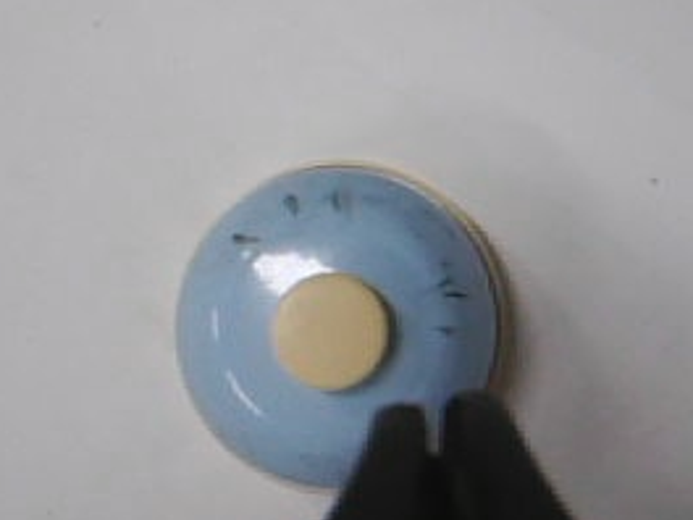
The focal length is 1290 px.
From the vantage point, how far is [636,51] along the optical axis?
25.7cm

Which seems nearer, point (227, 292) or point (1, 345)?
point (227, 292)

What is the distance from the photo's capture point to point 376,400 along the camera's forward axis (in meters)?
0.22

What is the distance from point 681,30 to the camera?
10.11 inches

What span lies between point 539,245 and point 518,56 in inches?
1.53

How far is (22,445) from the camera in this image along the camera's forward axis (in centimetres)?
26.4

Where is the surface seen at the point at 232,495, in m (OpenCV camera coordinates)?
(-0.022, 0.046, 0.261)

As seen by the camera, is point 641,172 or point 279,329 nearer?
point 279,329

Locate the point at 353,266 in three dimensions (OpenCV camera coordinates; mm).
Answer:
(1, 1, 222)

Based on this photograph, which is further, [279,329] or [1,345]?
[1,345]

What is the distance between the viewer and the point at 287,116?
0.861ft

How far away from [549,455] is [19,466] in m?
0.10

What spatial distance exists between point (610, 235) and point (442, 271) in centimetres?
4.8

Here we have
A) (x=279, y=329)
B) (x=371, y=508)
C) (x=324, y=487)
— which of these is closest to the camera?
(x=371, y=508)

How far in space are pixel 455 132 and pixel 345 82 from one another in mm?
25

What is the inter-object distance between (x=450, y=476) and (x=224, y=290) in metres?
0.13

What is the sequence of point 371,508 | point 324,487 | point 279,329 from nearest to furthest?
point 371,508 → point 279,329 → point 324,487

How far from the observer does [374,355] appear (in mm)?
216

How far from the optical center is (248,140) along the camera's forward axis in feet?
0.86

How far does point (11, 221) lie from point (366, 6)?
0.08 meters

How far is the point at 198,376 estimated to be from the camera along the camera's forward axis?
23.2 centimetres

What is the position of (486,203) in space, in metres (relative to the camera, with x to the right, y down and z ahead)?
(0.028, -0.011, 0.258)

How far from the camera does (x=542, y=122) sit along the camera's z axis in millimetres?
258
